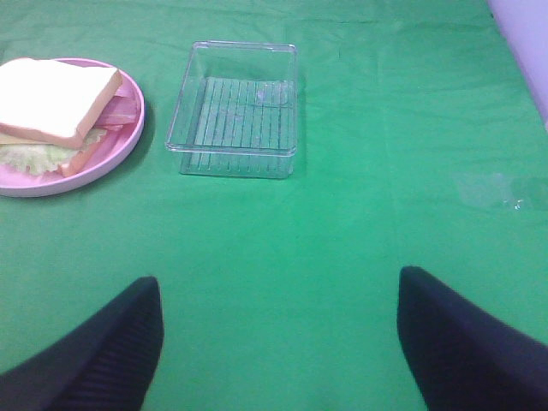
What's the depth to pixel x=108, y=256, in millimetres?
Approx. 387 mm.
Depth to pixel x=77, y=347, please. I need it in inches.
Approx. 3.2 in.
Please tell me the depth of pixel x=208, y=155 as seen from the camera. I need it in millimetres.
Approx. 438 mm.
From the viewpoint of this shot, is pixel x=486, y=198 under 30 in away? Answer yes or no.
Yes.
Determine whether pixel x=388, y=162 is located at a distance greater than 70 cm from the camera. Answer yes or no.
No.
